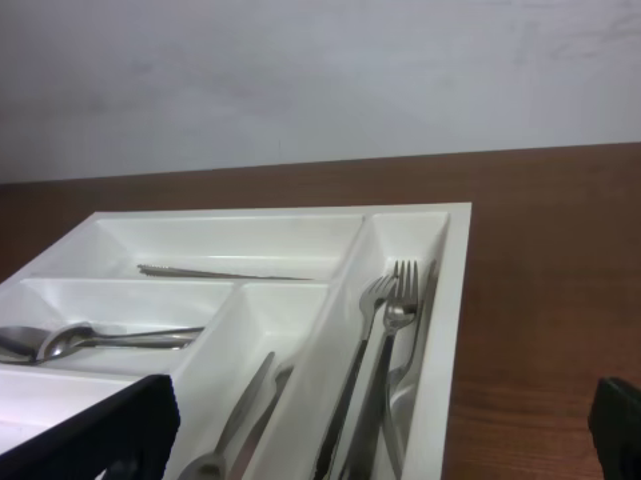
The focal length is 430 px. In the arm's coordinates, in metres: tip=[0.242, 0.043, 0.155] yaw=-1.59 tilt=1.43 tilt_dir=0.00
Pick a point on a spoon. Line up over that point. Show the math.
Spoon: pixel (11, 344)
Where the gripper would land: below the image
Gap right in the image ≈ -0.354 m
Gap up in the image ≈ 0.205 m
Image right, in the arm's axes = (cos(yaw), sin(yaw)) = (cos(-1.59), sin(-1.59)) = (-0.019, -1.000)
Image up, in the arm's axes = (-sin(yaw), cos(yaw)) = (1.000, -0.019)
Move = gap right × image right + gap up × image up = -0.354 × (-0.019, -1.000) + 0.205 × (1.000, -0.019) = (0.212, 0.350) m
Goal = tip + move = (0.242, 0.043) + (0.212, 0.350) = (0.454, 0.393) m
Distance to move = √(0.212² + 0.350²) = 0.409 m
Lined up to begin with (within 0.02 m)? 0.409 ≥ 0.02, so no
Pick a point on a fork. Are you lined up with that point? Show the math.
Fork: pixel (402, 300)
Where the gripper would land: below the image
Gap right in the image ≈ -0.006 m
Gap up in the image ≈ 0.208 m
Image right, in the arm's axes = (cos(yaw), sin(yaw)) = (cos(-1.59), sin(-1.59)) = (-0.019, -1.000)
Image up, in the arm's axes = (-sin(yaw), cos(yaw)) = (1.000, -0.019)
Move = gap right × image right + gap up × image up = -0.006 × (-0.019, -1.000) + 0.208 × (1.000, -0.019) = (0.208, 0.002) m
Goal = tip + move = (0.242, 0.043) + (0.208, 0.002) = (0.450, 0.045) m
Distance to move = √(0.208² + 0.002²) = 0.208 m
Lined up (within 0.02 m)? 0.208 ≥ 0.02, so no
